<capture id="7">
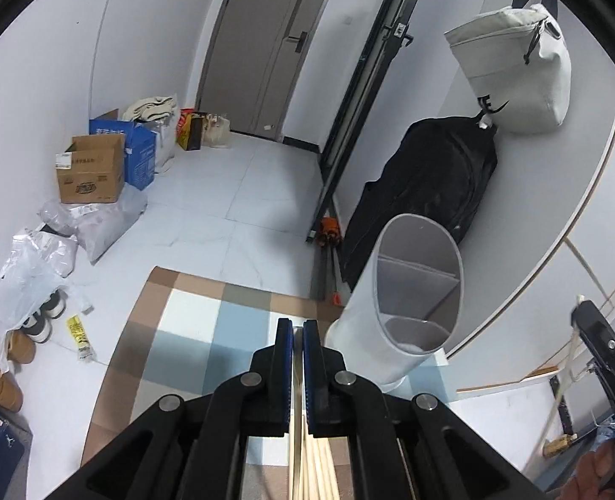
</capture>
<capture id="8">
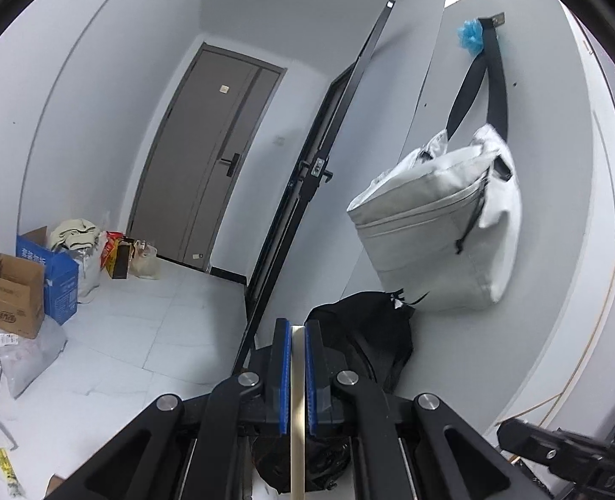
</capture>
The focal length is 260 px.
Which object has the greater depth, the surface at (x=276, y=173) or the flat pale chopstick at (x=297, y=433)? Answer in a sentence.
The surface at (x=276, y=173) sits farther back.

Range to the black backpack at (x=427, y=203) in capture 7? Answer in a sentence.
The black backpack at (x=427, y=203) in capture 7 sits about 42.0 centimeters away.

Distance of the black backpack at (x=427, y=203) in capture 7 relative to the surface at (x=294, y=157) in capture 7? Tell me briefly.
179.8 centimeters

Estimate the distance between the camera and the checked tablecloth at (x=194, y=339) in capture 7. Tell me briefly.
Around 25.0 centimeters.

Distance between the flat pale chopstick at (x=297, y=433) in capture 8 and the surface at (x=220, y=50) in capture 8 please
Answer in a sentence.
It comes to 264.3 centimeters.

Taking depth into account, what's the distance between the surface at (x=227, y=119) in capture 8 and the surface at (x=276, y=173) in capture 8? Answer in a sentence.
I'd say 65.9 centimeters.

